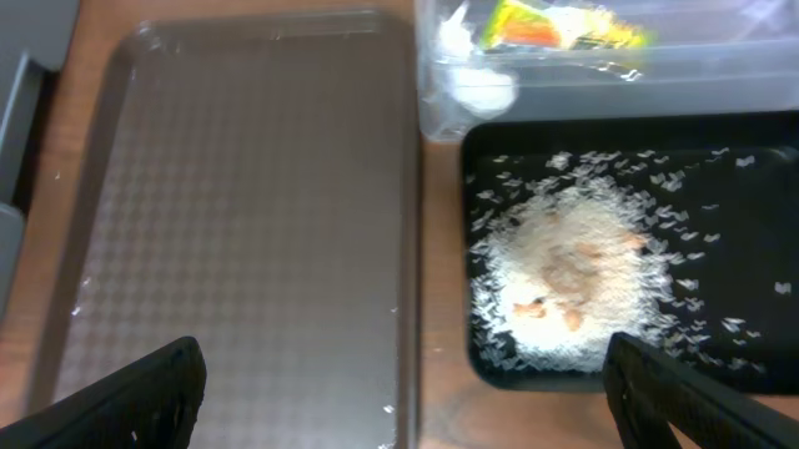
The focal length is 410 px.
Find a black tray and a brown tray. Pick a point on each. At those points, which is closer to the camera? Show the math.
Black tray: at (755, 197), depth: about 30.2 cm
Brown tray: at (242, 245), depth: about 33.6 cm
Depths: 30.2 < 33.6
Closer to the camera: black tray
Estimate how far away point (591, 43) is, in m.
0.331
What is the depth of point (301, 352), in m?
0.308
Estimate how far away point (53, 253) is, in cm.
35.2
